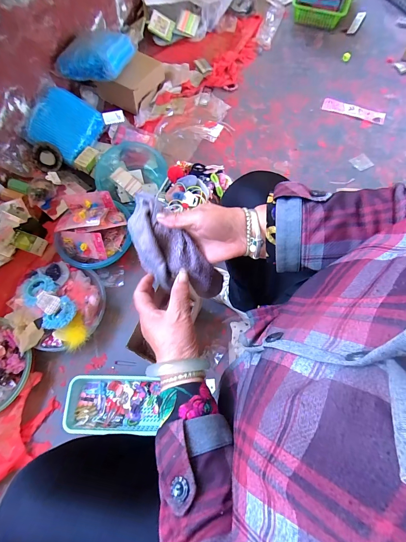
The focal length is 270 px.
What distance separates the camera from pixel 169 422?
26.9cm

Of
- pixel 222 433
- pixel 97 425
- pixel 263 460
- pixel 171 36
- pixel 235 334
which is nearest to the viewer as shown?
pixel 263 460

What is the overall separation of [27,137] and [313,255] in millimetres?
1062

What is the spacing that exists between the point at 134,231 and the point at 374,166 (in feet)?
3.243

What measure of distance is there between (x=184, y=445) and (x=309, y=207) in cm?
28.4

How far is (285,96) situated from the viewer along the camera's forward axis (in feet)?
3.692

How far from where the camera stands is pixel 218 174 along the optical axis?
0.820 metres

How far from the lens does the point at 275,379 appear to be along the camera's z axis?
211 millimetres

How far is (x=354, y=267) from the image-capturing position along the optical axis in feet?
0.791

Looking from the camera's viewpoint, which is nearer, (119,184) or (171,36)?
(119,184)

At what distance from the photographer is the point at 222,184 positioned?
0.812m

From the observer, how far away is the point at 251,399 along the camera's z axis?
0.225 meters

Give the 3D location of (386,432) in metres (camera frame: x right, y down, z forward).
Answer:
(0.090, 0.079, 0.134)

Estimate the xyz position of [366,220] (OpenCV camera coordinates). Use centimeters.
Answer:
(18.3, -5.6, 30.7)

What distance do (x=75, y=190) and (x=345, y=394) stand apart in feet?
3.249

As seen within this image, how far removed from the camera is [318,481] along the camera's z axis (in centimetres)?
13.9

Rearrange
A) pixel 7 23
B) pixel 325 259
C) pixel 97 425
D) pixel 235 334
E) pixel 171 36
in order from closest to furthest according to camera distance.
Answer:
pixel 325 259
pixel 235 334
pixel 97 425
pixel 7 23
pixel 171 36

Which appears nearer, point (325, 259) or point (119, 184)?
point (325, 259)

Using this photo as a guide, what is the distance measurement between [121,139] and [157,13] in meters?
0.703

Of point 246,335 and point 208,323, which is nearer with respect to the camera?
point 246,335

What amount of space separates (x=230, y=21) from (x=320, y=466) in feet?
5.723

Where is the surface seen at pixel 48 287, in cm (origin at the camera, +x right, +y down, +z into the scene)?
(-38.9, 4.2, 69.0)

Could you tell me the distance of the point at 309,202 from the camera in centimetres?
32.6
